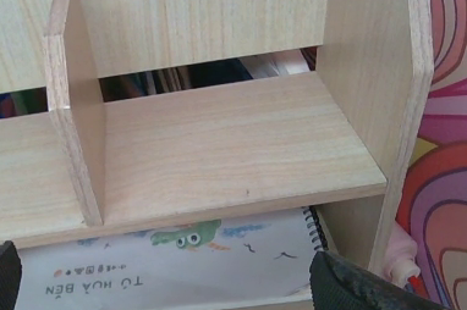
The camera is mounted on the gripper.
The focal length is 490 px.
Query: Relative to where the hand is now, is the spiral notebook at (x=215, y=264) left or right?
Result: right
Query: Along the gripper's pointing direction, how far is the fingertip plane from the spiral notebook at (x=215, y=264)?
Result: around 0.140 metres
